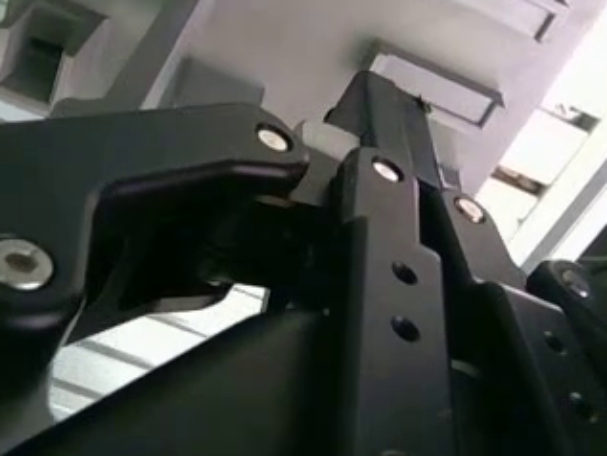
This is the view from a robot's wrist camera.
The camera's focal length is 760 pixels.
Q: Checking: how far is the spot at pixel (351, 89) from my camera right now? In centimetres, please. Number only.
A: 16.4
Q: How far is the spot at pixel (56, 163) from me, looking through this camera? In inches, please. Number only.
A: 3.5
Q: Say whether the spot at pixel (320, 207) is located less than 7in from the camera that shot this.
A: Yes.
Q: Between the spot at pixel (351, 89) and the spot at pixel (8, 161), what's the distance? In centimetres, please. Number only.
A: 9.3
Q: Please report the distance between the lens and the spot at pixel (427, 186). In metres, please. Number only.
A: 0.133
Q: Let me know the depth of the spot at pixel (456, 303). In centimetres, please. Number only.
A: 11.2
